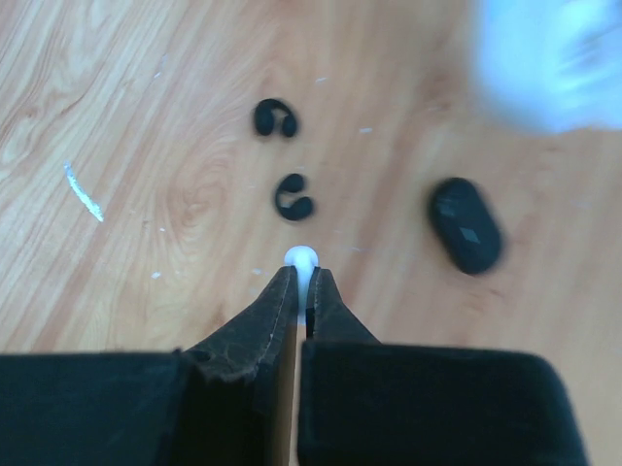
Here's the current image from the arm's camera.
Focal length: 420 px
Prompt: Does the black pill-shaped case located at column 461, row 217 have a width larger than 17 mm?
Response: yes

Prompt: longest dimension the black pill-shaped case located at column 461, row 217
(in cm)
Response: 6.3

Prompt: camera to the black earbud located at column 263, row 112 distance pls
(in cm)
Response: 23.1

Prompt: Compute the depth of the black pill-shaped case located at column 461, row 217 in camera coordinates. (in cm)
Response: 25.6

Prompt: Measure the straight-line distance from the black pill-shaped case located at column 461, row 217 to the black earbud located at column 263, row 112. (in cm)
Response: 13.4

